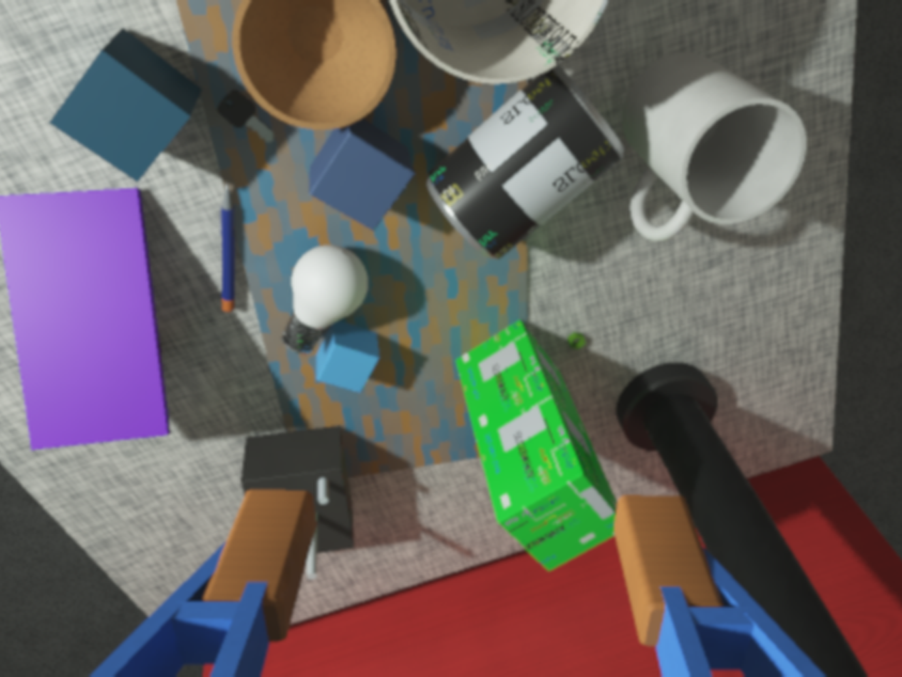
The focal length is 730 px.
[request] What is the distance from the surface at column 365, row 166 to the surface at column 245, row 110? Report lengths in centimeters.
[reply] Approximately 8.6 cm
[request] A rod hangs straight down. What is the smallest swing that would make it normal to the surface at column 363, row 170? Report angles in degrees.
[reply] Approximately 0 degrees
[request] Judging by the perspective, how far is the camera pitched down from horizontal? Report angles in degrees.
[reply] Approximately 54 degrees
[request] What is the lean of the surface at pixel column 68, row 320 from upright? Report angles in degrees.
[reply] Approximately 61 degrees
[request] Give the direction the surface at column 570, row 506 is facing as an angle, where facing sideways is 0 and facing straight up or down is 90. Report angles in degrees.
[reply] Approximately 90 degrees
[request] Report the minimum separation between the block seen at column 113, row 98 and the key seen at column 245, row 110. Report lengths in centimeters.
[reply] Approximately 1.2 cm
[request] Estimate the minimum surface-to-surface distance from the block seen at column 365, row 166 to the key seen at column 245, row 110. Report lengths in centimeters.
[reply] Approximately 2.8 cm
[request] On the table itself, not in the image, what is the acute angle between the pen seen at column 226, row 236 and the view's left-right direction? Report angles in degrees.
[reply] Approximately 81 degrees
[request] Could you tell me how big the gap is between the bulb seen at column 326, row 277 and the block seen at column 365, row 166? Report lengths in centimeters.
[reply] Approximately 3.2 cm
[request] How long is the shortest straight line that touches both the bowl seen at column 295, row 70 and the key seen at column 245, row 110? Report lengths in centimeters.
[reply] Approximately 2.9 cm
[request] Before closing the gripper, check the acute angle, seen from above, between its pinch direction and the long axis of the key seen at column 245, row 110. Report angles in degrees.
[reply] Approximately 48 degrees
